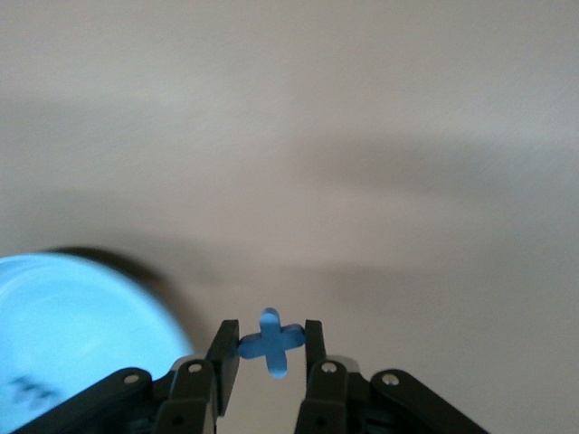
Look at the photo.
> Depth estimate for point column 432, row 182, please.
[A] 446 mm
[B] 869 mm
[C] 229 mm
[C] 229 mm
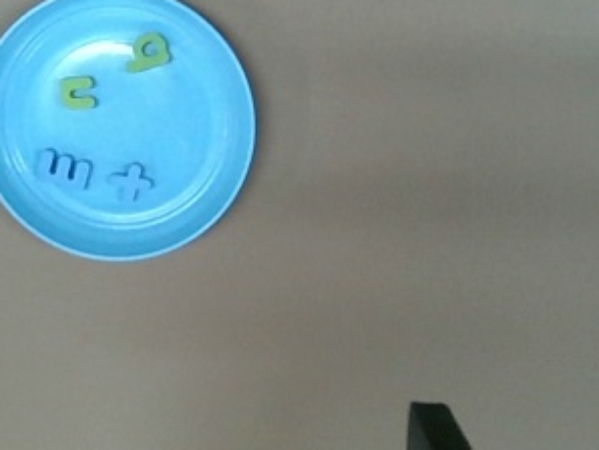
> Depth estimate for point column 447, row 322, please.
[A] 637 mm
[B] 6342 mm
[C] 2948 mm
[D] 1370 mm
[A] 637 mm
